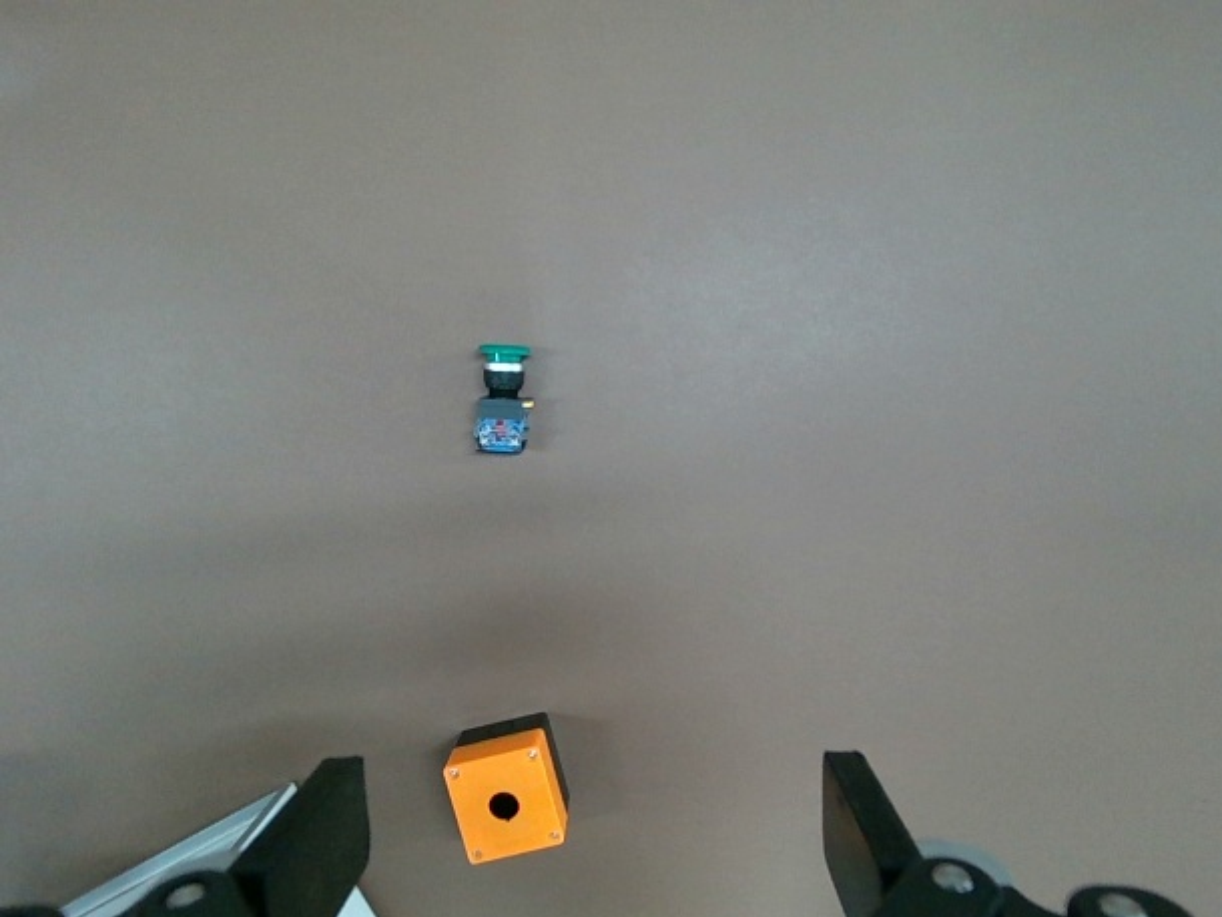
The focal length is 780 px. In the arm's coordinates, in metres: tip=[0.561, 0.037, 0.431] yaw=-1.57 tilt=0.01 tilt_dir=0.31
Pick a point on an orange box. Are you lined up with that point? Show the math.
Orange box: pixel (504, 789)
Spot straight below the gripper: (630, 504)
Error right in the picture ≈ -0.092 m
Error up in the picture ≈ -0.201 m
Picture right, in the arm's axes = (cos(yaw), sin(yaw)) = (cos(-1.57), sin(-1.57)) = (0.001, -1.000)
Picture up, in the arm's axes = (-sin(yaw), cos(yaw)) = (1.000, 0.001)
Move = error right · picture right + error up · picture up = -0.092 · (0.001, -1.000) + (-0.201) · (1.000, 0.001) = (-0.201, 0.092) m
Goal = tip + move = (0.561, 0.037) + (-0.201, 0.092) = (0.360, 0.129) m
Distance to move = √((-0.201)² + 0.092²) = 0.221 m
Lined up (within 0.02 m)? 0.221 ≥ 0.02, so no
